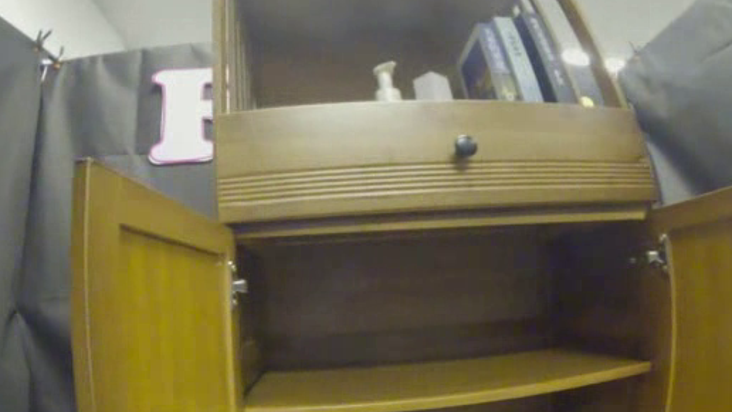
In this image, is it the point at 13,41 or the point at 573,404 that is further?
the point at 13,41

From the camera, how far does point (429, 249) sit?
828 millimetres

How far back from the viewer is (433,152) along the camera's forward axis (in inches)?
20.88

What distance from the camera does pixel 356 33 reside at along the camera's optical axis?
38.31 inches

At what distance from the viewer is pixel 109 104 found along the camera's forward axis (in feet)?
3.786

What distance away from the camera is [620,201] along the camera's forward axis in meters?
0.529

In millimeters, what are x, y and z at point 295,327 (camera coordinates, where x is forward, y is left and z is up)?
(779, 122, -247)

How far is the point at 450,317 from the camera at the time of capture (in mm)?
808

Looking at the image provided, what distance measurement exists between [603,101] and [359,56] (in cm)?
54.7

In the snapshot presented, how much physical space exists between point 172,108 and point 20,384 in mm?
933

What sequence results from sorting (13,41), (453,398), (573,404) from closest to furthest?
(453,398), (573,404), (13,41)

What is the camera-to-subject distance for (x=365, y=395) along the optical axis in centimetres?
50.3

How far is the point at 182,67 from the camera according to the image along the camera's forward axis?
4.057 feet

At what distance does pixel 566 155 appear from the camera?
54.2cm

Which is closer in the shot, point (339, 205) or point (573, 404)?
point (339, 205)

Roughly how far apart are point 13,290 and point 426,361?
3.195 ft

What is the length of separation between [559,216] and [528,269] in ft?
1.140

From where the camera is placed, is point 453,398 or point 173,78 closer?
point 453,398

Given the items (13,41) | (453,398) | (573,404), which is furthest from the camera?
(13,41)

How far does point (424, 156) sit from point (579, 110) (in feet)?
0.816

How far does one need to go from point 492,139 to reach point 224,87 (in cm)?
36.5

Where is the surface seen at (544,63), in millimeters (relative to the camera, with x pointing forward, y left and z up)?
(747, -332, 295)

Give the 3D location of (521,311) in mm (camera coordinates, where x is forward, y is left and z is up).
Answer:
(825, -309, -218)
